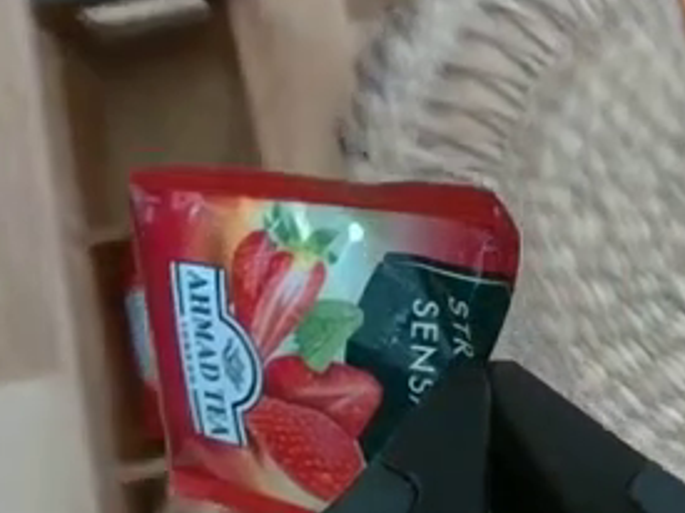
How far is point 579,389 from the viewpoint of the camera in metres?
0.297

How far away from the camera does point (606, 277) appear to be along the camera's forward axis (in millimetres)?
304

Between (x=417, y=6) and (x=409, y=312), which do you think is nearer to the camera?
(x=409, y=312)

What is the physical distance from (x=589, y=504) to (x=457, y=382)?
32 millimetres

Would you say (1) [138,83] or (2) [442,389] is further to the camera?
(1) [138,83]

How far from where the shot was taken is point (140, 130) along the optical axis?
12.45 inches

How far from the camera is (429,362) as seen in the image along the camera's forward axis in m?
0.112

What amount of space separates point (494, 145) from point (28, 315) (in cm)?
19.0

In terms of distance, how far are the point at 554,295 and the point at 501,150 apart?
0.198 feet

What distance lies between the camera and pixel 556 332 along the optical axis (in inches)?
11.87

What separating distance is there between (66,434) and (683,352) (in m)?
0.232

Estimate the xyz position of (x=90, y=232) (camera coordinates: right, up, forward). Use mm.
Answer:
(-81, 8, 269)

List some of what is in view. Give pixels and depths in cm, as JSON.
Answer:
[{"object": "red strawberry sachet", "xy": [305, 354], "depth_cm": 12.2}]

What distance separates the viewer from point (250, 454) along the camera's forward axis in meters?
0.130

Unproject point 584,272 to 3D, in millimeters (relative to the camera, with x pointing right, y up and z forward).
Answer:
(93, -6, 305)

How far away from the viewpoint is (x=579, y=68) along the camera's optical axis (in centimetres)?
32.0

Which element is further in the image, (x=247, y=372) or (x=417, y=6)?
(x=417, y=6)

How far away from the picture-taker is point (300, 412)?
12.4 cm
